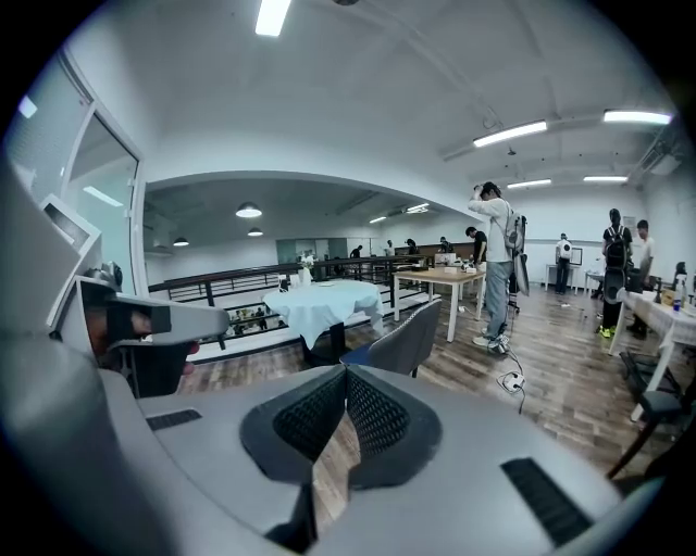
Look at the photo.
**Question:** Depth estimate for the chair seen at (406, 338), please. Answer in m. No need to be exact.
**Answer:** The chair seen at (406, 338) sits about 0.6 metres away.

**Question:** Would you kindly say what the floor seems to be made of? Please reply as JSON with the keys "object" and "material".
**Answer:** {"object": "floor", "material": "wood or wood-look planks"}

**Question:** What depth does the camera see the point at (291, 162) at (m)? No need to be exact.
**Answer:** About 1.7 metres.

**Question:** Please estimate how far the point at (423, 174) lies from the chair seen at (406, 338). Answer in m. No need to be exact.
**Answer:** Roughly 3.8 metres in a straight line.

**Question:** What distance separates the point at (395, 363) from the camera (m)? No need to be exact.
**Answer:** That's 0.6 metres.

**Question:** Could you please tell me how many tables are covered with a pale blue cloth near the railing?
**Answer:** One table

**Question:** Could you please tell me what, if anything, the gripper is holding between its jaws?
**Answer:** Nothing; it appears empty

